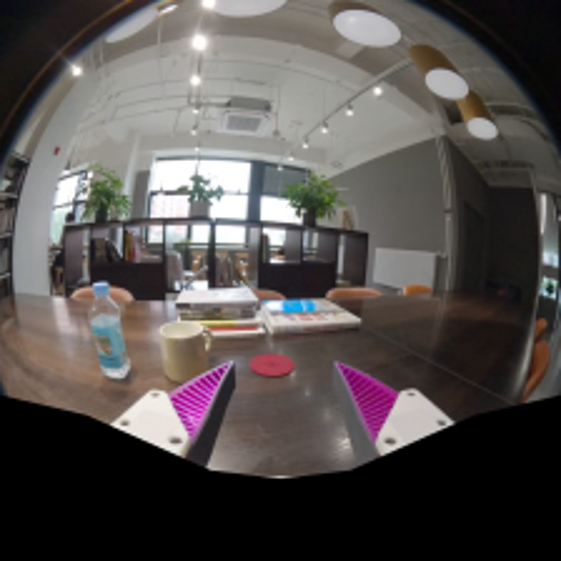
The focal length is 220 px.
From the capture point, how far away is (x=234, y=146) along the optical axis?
5.051 m

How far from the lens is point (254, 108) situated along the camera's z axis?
261.1 cm

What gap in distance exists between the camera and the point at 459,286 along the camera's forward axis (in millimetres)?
2336

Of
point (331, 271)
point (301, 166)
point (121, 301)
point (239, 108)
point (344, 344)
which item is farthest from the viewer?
point (301, 166)

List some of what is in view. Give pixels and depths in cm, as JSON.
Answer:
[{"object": "cup", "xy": [184, 349], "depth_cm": 31.6}, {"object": "bottle", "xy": [108, 334], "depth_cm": 27.1}, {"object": "desk", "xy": [301, 422], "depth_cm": 25.9}]

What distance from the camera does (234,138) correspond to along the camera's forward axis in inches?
196.66

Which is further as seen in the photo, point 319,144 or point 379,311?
point 319,144

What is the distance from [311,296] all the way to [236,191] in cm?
489.8

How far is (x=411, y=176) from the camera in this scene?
3.117 m

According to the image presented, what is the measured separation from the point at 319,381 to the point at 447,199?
11.340 feet

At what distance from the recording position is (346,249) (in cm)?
242.6

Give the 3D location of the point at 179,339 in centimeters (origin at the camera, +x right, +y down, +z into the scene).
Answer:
(-16.2, 9.4, 31.2)

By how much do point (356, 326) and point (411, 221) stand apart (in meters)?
3.510

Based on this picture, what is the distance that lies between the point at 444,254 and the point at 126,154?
7242 mm

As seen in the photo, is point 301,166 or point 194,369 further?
point 301,166

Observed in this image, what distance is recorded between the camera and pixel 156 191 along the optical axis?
4.981 m

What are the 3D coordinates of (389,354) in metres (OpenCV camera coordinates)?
(0.261, 0.180, 0.461)

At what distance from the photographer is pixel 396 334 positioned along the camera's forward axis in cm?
58.5
